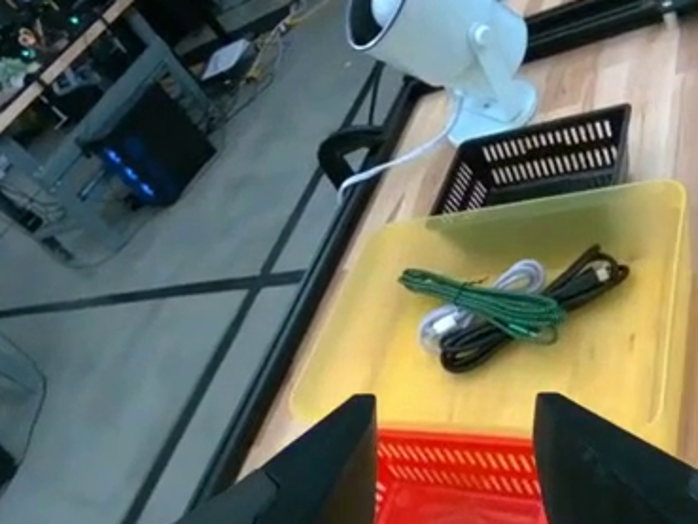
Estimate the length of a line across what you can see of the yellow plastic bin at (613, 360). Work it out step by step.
True span ~ 25.6 cm
Opposite edges: (343, 288), (688, 319)
Span in the image = sqrt((688 - 343)**2 + (319 - 288)**2) = 346 px
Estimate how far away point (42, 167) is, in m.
3.002
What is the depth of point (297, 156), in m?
2.855
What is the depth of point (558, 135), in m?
0.516
